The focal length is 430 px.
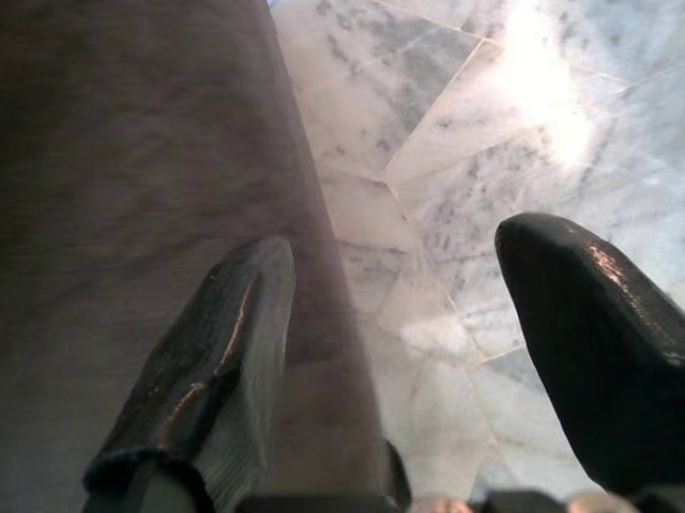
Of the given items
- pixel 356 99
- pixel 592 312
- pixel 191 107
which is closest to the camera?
pixel 592 312

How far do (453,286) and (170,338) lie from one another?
2.110 ft

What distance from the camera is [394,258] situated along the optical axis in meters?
0.707

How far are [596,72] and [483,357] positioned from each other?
0.514 meters

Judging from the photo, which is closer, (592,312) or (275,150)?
(592,312)

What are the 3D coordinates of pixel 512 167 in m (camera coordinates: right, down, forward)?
(0.279, -0.133, 0.706)

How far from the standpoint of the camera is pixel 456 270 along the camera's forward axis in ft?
2.236

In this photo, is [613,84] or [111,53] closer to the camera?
[111,53]

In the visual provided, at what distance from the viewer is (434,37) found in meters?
0.796

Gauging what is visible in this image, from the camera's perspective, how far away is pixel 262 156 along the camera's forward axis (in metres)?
0.186

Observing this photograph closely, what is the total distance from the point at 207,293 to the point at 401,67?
0.808 m

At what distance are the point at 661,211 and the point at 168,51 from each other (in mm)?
727

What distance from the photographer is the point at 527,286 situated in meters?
0.088

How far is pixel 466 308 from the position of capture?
0.665 meters

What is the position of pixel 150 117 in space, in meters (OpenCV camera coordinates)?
(-0.074, -0.051, 0.167)

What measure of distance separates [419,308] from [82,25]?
580 mm

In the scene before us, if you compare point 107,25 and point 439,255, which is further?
point 439,255

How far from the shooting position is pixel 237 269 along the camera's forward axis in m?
0.078

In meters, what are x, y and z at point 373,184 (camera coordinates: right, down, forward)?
(0.053, -0.111, 0.746)

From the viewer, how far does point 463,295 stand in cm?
67.0

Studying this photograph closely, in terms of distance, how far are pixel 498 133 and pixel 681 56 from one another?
0.313m

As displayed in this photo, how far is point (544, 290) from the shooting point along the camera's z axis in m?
0.081

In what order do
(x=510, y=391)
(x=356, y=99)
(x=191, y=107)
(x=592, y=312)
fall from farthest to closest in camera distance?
(x=356, y=99) > (x=510, y=391) > (x=191, y=107) > (x=592, y=312)
